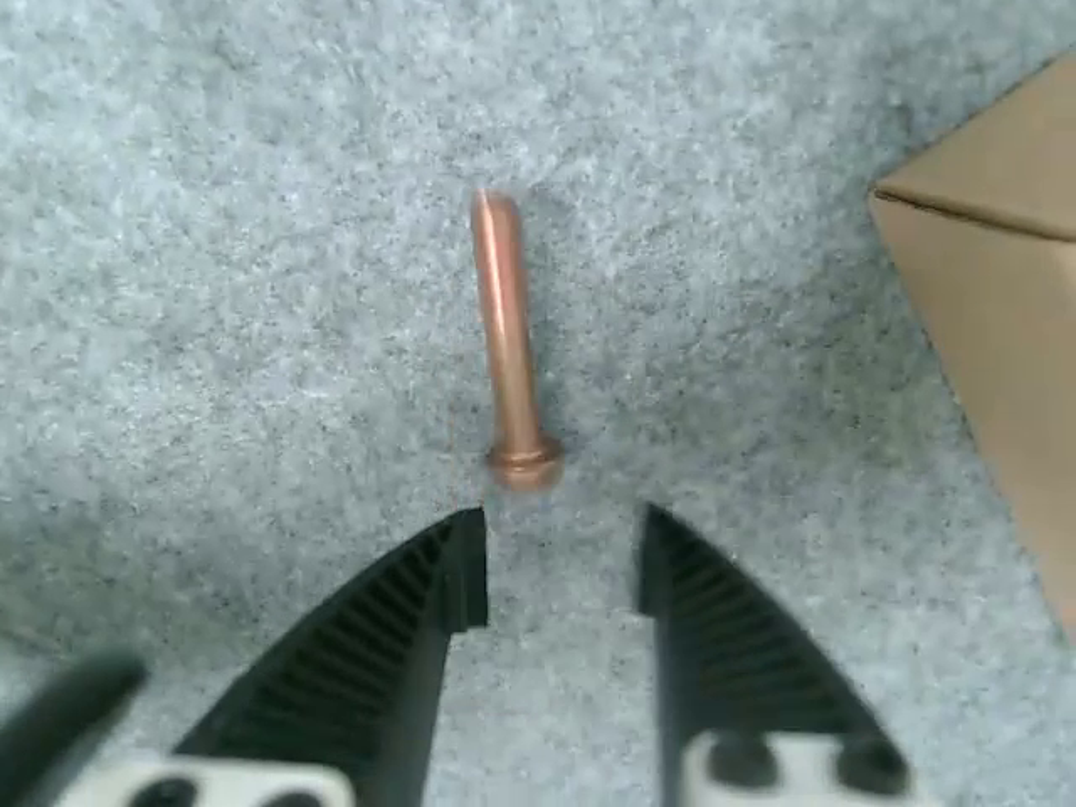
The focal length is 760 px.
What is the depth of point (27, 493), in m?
0.189
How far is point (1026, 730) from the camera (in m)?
0.272
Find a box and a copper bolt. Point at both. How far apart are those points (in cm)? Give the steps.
Box: pixel (1009, 305), depth ≈ 15.1 cm
Copper bolt: pixel (508, 335), depth ≈ 18.0 cm
Difference across the image ≈ 10.0 cm
Depth difference = 18.0 − 15.1 = 2.9 cm
Straight-line distance = √(difference across the image² + depth difference²) = √(10.0² + 2.9²) = 10.4 cm
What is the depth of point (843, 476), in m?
0.216
